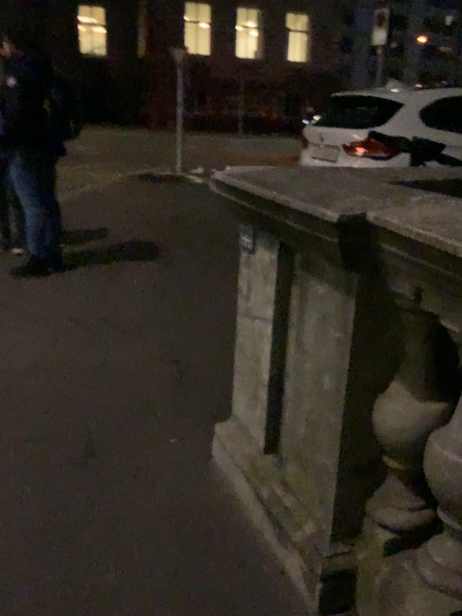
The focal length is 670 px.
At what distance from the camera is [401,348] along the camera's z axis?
5.20 ft

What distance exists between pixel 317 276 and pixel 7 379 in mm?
1921

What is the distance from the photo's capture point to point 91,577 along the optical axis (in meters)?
1.84

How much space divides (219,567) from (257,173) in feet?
3.64

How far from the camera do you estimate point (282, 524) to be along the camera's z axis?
1.88 m

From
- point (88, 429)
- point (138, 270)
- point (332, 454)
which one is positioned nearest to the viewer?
point (332, 454)

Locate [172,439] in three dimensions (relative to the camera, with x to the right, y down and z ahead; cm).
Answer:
(-22, 51, 258)

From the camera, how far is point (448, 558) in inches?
57.9

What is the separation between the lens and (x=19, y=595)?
1771 mm

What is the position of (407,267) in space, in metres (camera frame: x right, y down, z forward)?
(0.36, -0.08, 1.37)

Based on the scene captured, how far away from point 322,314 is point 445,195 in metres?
0.39

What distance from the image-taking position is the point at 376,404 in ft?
5.22

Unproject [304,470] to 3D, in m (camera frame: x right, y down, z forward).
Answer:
(0.20, 0.44, 1.83)

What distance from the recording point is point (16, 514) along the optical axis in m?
2.10

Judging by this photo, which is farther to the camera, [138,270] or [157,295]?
[138,270]

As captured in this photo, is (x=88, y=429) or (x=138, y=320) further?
(x=138, y=320)

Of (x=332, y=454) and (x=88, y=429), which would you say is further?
(x=88, y=429)

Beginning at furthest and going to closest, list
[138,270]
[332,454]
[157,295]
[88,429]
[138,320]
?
[138,270] → [157,295] → [138,320] → [88,429] → [332,454]

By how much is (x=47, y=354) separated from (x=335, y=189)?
221 centimetres

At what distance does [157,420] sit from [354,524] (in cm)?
120

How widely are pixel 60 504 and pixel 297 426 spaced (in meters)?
0.85

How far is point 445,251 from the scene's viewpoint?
1164mm

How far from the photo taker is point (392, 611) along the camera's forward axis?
1560 mm
